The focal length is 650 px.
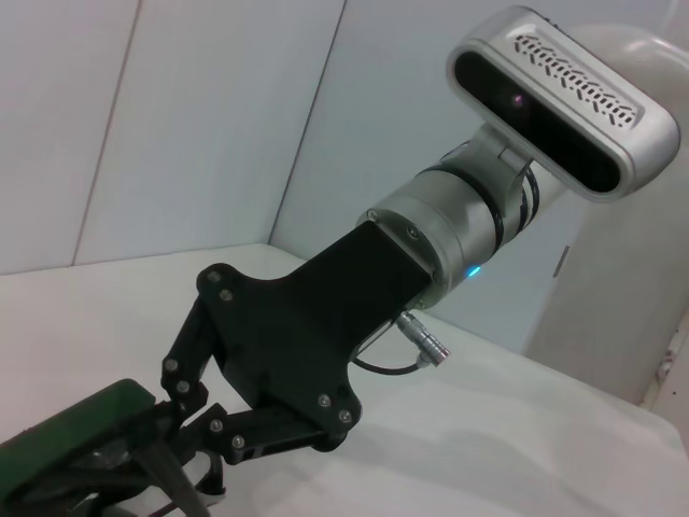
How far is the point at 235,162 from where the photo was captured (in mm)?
797

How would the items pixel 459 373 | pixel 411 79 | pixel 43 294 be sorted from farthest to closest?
1. pixel 411 79
2. pixel 459 373
3. pixel 43 294

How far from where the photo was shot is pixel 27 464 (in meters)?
0.214

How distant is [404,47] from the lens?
33.99 inches

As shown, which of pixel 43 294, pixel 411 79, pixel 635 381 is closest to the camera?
pixel 43 294

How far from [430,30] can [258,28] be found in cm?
24.0

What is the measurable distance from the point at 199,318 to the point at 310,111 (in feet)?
2.254

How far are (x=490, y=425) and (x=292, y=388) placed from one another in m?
0.380

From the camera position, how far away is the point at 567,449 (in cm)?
60.0

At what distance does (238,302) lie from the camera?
0.908 ft

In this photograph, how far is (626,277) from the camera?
170.4cm

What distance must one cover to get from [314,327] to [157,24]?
1.377 ft

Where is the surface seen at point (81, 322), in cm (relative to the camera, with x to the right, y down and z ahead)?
(-20.0, 4.8, 51.6)

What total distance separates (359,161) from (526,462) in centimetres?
48.8

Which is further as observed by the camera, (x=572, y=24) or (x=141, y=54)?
(x=572, y=24)

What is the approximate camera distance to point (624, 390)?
1.901 m

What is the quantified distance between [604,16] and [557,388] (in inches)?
17.22

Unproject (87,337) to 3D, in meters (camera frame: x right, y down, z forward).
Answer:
(-0.188, 0.057, 0.497)

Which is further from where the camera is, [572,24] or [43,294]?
[572,24]

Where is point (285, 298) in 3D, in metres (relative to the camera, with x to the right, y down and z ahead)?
(-0.022, 0.016, 0.283)

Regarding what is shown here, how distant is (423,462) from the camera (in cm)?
48.4

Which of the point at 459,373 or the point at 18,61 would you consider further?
the point at 459,373

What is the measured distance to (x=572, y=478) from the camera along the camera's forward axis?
0.545 metres
